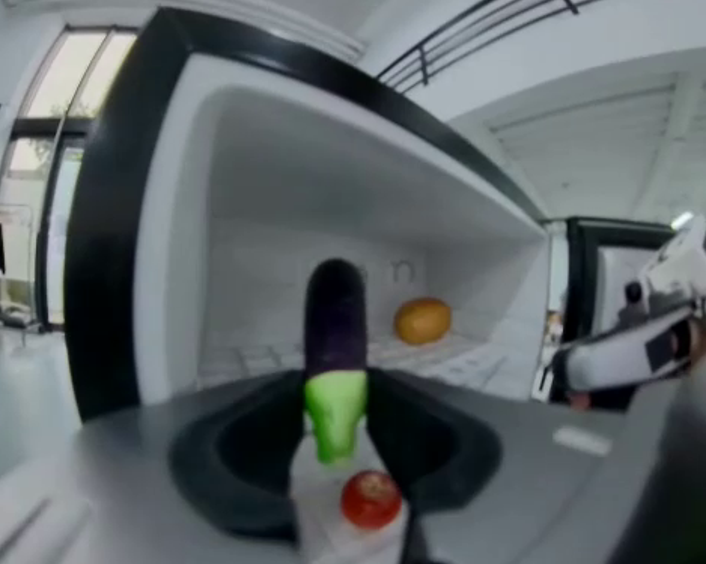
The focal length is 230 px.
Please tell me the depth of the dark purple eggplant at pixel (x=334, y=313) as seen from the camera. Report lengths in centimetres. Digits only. 10.6
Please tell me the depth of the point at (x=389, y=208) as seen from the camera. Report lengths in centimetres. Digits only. 18.3
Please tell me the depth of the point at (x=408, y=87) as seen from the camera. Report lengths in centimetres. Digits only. 190.5
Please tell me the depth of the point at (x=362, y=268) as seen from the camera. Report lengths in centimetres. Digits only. 33.9
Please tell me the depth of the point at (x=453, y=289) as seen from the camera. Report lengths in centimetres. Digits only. 36.4
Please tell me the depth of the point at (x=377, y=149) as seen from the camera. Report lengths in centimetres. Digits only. 9.4
